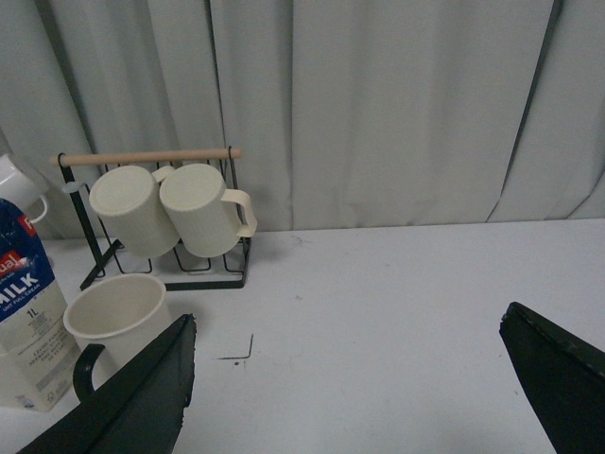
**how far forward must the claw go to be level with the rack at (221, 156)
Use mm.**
392 mm.

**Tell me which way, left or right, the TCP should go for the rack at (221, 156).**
Left.

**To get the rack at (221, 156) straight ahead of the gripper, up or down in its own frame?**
Down.

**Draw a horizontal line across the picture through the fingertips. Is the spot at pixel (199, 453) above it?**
No.

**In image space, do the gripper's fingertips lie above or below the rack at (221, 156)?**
Below.

